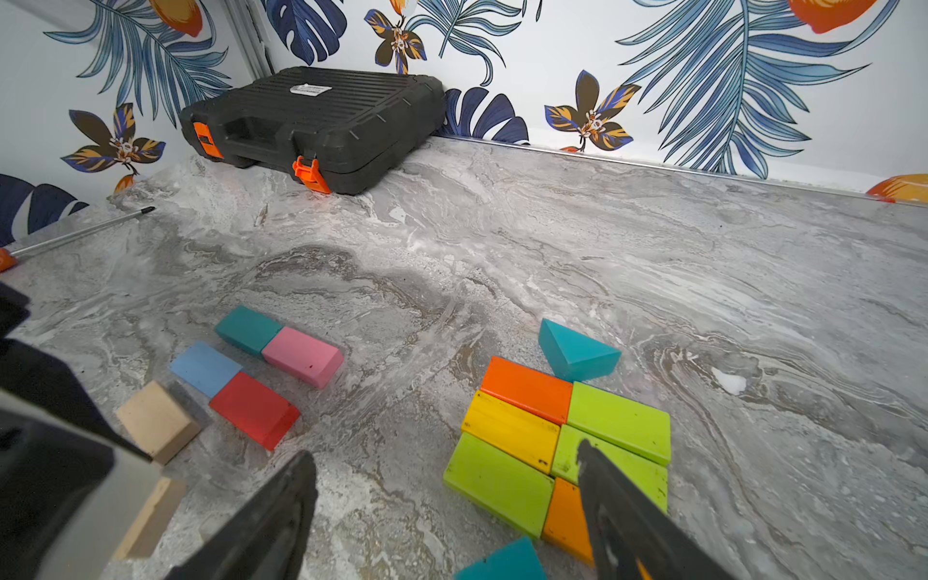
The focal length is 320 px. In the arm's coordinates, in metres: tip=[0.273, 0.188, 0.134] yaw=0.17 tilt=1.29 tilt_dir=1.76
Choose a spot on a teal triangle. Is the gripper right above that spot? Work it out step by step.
Teal triangle: pixel (578, 352)
Spot straight below the gripper: (464, 560)
Error right in the image ≈ 0.085 m
Error up in the image ≈ 0.105 m
Image right, in the arm's axes = (cos(yaw), sin(yaw)) = (cos(0.17), sin(0.17)) = (0.986, 0.169)
Image up, in the arm's axes = (-sin(yaw), cos(yaw)) = (-0.169, 0.986)
Move = error right × image right + error up × image up = 0.085 × (0.986, 0.169) + 0.105 × (-0.169, 0.986) = (0.066, 0.118) m
Goal = tip + move = (0.273, 0.188) + (0.066, 0.118) = (0.339, 0.306) m
Length of the move = √(0.066² + 0.118²) = 0.135 m
Lined up (within 0.02 m)? 0.135 ≥ 0.02, so no
